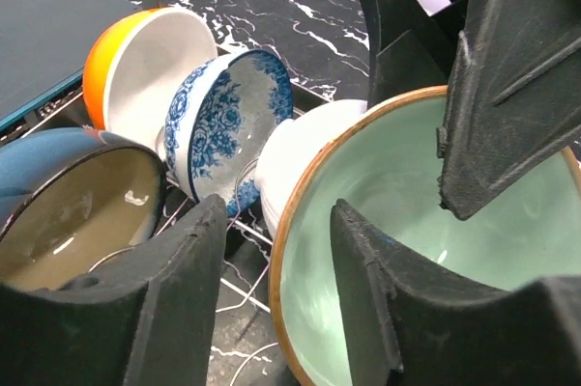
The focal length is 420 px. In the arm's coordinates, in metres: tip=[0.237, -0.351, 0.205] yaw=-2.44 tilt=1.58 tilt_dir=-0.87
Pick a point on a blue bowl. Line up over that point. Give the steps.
Blue bowl: at (57, 202)
Where the gripper would land: (246, 353)
Error right in the image ≈ -0.116 m
Error up in the image ≈ 0.049 m
Image right, in the arm's axes = (cos(yaw), sin(yaw)) = (cos(-2.44), sin(-2.44)) = (-0.764, -0.645)
Image up, in the arm's axes = (-sin(yaw), cos(yaw)) = (0.645, -0.764)
Move = error right × image right + error up × image up = -0.116 × (-0.764, -0.645) + 0.049 × (0.645, -0.764) = (0.120, 0.037) m
Target = tip + move = (0.237, -0.351) + (0.120, 0.037) = (0.357, -0.314) m
Length of the move = √(0.120² + 0.037²) = 0.126 m
Lined up to begin with (within 0.02 m)? 0.126 ≥ 0.02, so no
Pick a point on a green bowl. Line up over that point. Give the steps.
Green bowl: at (523, 241)
Where the gripper would land: (246, 353)
Error right in the image ≈ 0.097 m
Error up in the image ≈ -0.003 m
Image right, in the arm's axes = (cos(yaw), sin(yaw)) = (cos(-2.44), sin(-2.44)) = (-0.764, -0.645)
Image up, in the arm's axes = (-sin(yaw), cos(yaw)) = (0.645, -0.764)
Move = error right × image right + error up × image up = 0.097 × (-0.764, -0.645) + (-0.003) × (0.645, -0.764) = (-0.076, -0.060) m
Target = tip + move = (0.237, -0.351) + (-0.076, -0.060) = (0.161, -0.411) m
Length of the move = √((-0.076)² + (-0.060)²) = 0.097 m
Lined up to begin with (within 0.02 m)? 0.097 ≥ 0.02, so no
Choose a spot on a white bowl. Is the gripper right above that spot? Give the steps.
White bowl: at (302, 135)
Where the gripper would land: (246, 353)
Error right in the image ≈ 0.020 m
Error up in the image ≈ 0.088 m
Image right, in the arm's axes = (cos(yaw), sin(yaw)) = (cos(-2.44), sin(-2.44)) = (-0.764, -0.645)
Image up, in the arm's axes = (-sin(yaw), cos(yaw)) = (0.645, -0.764)
Move = error right × image right + error up × image up = 0.020 × (-0.764, -0.645) + 0.088 × (0.645, -0.764) = (0.041, -0.080) m
Target = tip + move = (0.237, -0.351) + (0.041, -0.080) = (0.278, -0.431) m
Length of the move = √(0.041² + (-0.080)²) = 0.090 m
Lined up (within 0.02 m)? 0.090 ≥ 0.02, so no
